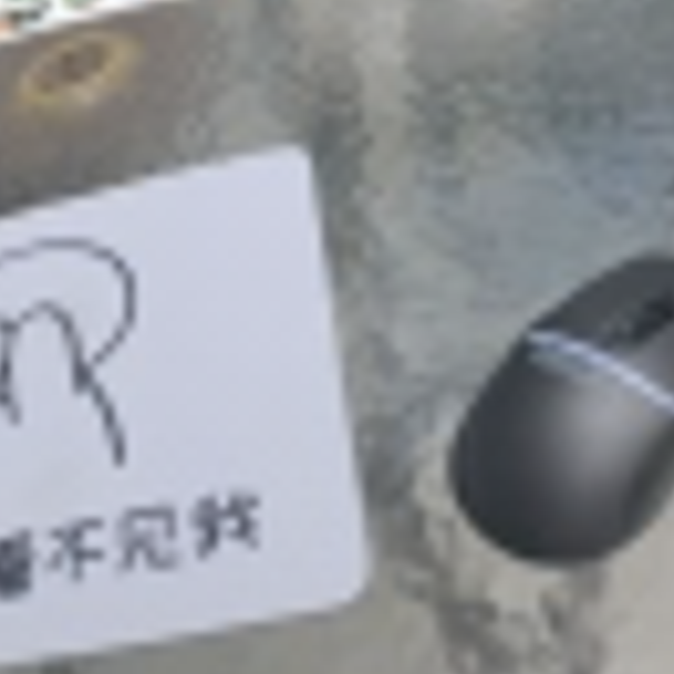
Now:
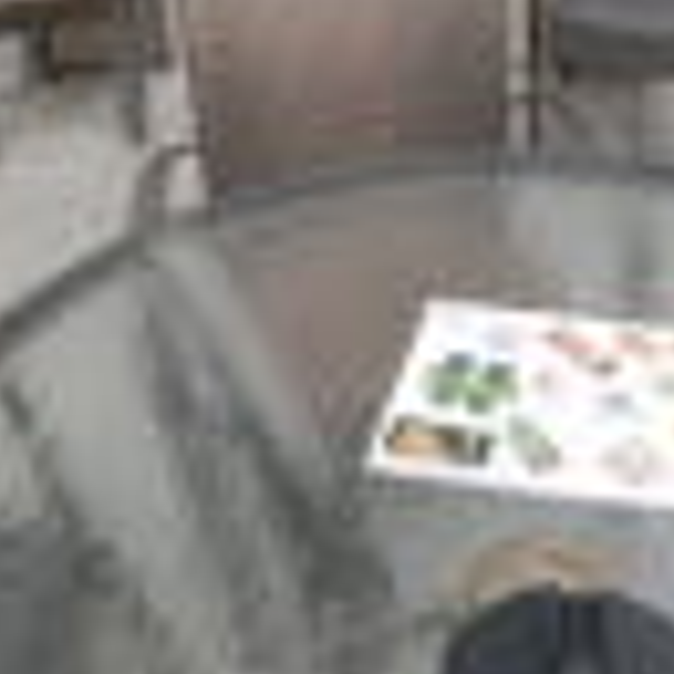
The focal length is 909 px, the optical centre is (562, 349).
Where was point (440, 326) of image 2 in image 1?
out of view
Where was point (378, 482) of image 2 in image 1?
out of view
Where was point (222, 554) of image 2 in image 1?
out of view
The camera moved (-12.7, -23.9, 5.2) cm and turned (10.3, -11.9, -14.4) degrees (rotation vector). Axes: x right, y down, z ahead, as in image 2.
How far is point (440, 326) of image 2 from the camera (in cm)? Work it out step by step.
In image 1: out of view, so can't triangulate
Depth: about 59.8 cm
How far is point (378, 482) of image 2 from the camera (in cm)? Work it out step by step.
In image 1: out of view, so can't triangulate
Depth: about 49.4 cm
